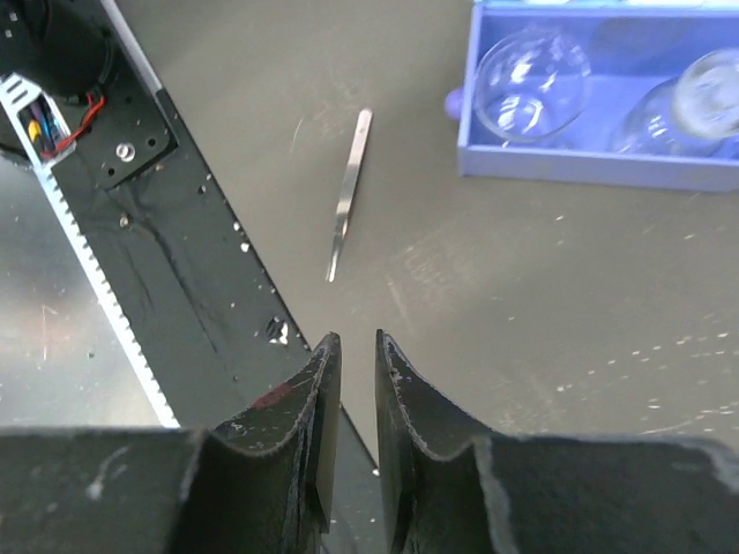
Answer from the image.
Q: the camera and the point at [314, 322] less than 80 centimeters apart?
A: Yep.
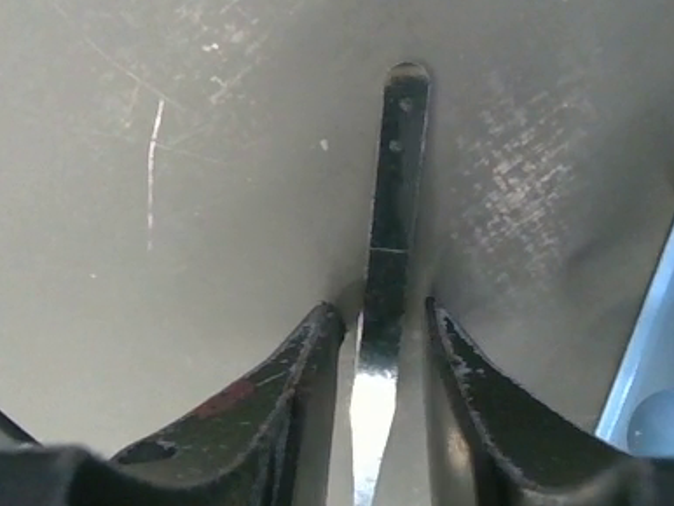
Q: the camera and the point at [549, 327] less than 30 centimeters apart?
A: Yep.
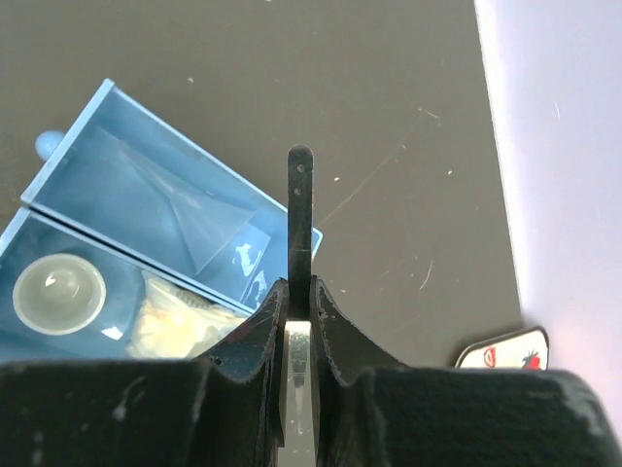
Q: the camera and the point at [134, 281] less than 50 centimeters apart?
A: Yep.
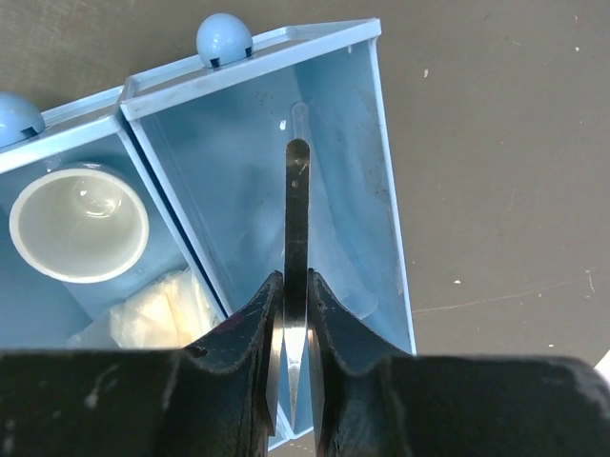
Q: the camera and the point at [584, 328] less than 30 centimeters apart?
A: Nope.
